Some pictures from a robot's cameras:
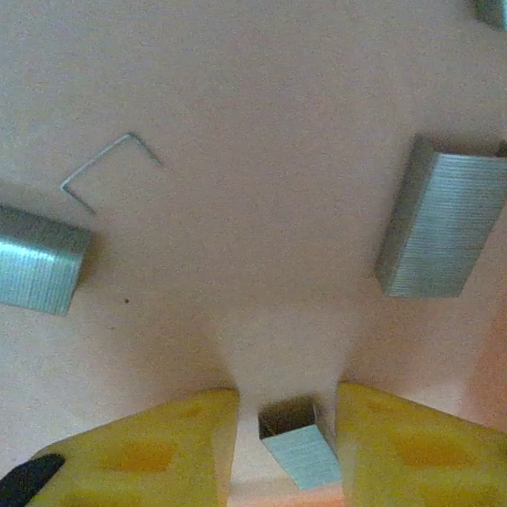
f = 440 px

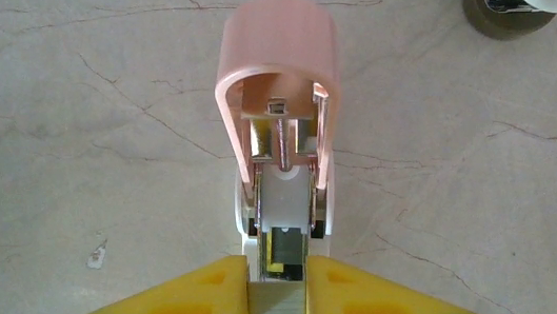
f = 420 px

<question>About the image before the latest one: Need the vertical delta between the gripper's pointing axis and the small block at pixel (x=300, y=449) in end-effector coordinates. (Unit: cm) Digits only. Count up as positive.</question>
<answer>-0.8</answer>
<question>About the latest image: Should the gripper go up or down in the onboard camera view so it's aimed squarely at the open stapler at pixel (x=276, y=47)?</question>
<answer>up</answer>
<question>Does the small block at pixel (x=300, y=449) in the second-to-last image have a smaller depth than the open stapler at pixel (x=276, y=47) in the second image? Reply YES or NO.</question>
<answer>NO</answer>
